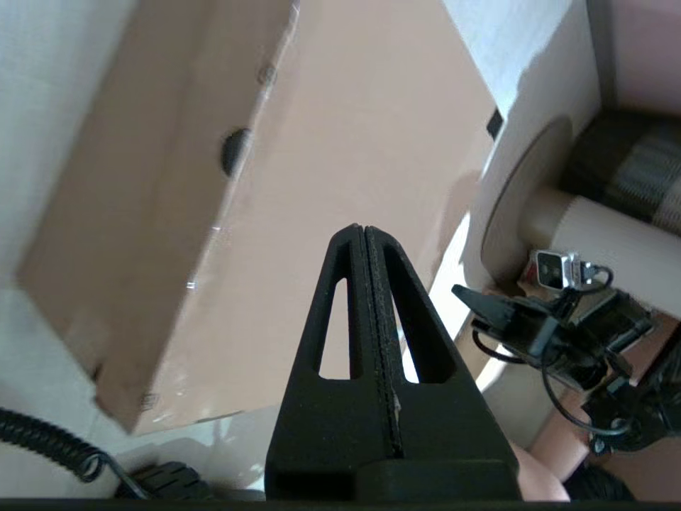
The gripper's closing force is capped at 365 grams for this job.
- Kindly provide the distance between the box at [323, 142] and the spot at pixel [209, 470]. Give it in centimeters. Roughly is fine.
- That's roughly 52 centimeters.
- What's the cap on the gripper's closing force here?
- 365 grams
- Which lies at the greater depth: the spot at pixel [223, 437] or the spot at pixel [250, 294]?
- I think the spot at pixel [223, 437].
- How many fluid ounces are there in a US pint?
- There are 16 US fluid ounces in a US pint.
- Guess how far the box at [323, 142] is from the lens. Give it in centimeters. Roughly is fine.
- Its depth is about 25 centimeters.
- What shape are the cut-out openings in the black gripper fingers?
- They are elongated openings that narrow toward the fingertips.
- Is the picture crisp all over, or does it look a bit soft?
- A bit soft and slightly blurry
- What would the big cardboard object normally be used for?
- Storing or shipping things
